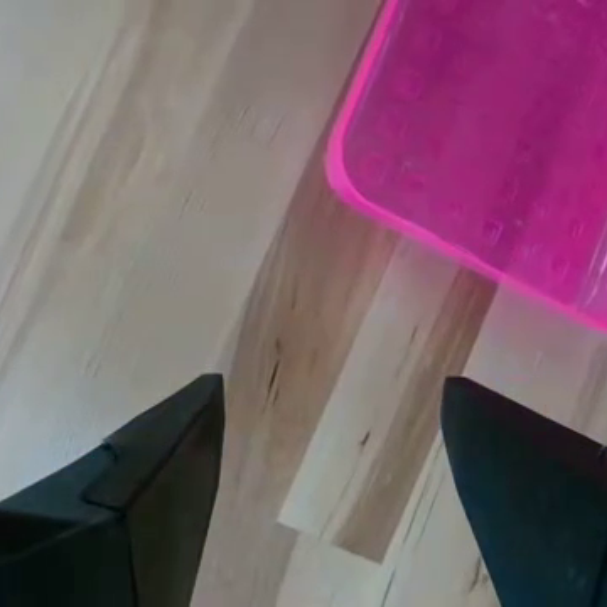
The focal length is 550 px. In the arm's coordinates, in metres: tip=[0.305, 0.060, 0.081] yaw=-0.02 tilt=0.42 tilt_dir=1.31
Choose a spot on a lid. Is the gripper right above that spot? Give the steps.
Lid: at (560, 152)
Where the gripper would land: (293, 374)
Error right in the picture ~ 0.110 m
Error up in the picture ~ 0.090 m
Picture right, in the arm's axes = (cos(yaw), sin(yaw)) = (cos(-0.02), sin(-0.02)) = (1.000, -0.020)
Picture up, in the arm's axes = (-sin(yaw), cos(yaw)) = (0.020, 1.000)
Move = error right * picture right + error up * picture up = 0.110 * (1.000, -0.020) + 0.090 * (0.020, 1.000) = (0.112, 0.088) m
New position = tip + move = (0.305, 0.060) + (0.112, 0.088) = (0.417, 0.148) m
Length of the move = sqrt(0.112**2 + 0.088**2) = 0.142 m
Lined up (within 0.02 m)? 0.142 >= 0.02, so no
